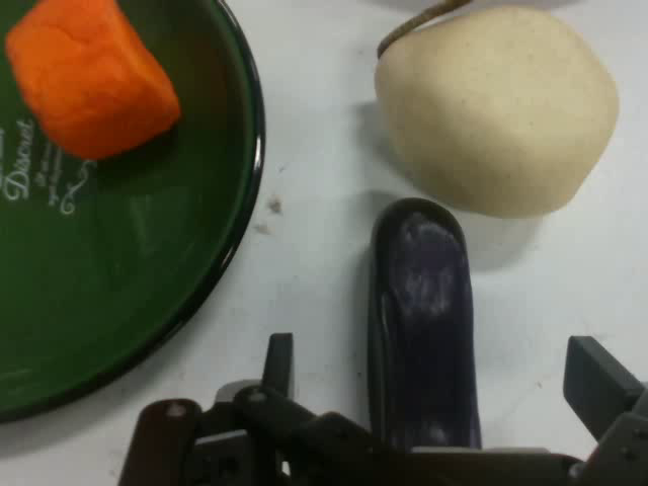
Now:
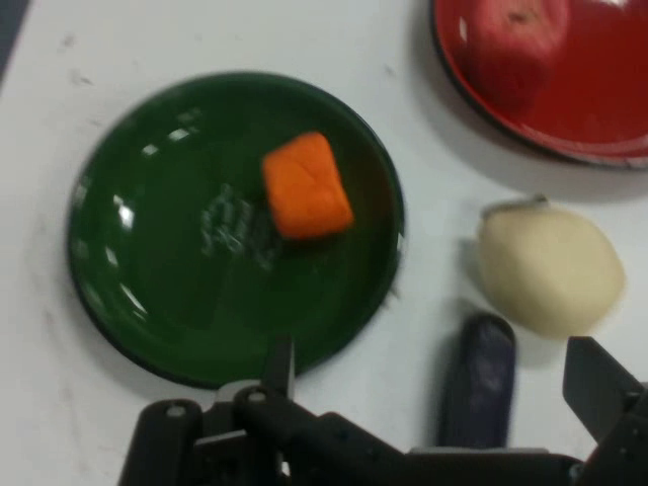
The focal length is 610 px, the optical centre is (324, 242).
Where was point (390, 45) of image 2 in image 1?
out of view
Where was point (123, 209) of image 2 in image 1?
out of view
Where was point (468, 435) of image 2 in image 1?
[412, 401]
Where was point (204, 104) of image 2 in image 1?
out of view
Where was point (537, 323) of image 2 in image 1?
[486, 197]
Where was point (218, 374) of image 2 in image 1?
[13, 393]
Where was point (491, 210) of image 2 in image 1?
[389, 41]
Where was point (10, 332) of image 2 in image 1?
out of view
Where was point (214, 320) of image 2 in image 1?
[2, 310]
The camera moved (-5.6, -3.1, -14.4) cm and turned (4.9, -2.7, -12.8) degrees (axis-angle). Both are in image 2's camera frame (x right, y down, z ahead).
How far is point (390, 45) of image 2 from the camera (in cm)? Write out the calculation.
Same point in image 1: out of view, so can't triangulate
Estimated depth ≈ 47.9 cm
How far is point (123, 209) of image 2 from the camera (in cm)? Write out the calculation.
Same point in image 1: out of view, so can't triangulate
Estimated depth ≈ 43.2 cm
